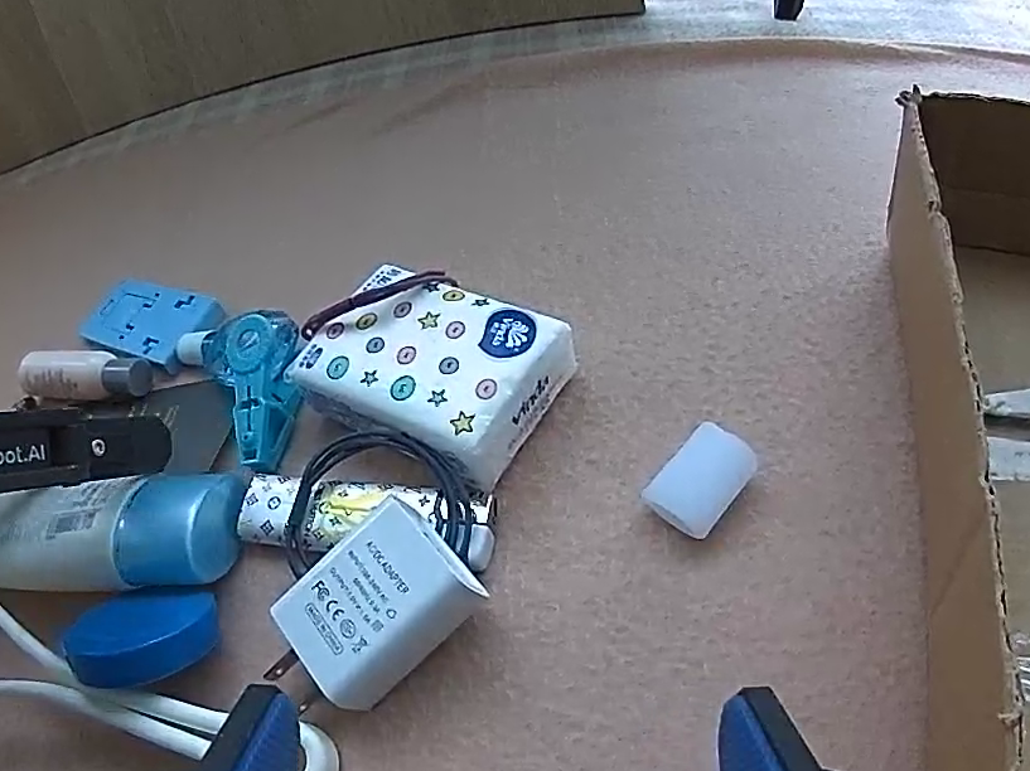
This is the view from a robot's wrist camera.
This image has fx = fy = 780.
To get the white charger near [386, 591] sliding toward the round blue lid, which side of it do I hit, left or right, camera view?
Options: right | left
right
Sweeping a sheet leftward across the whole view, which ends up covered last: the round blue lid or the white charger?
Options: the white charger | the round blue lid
the round blue lid
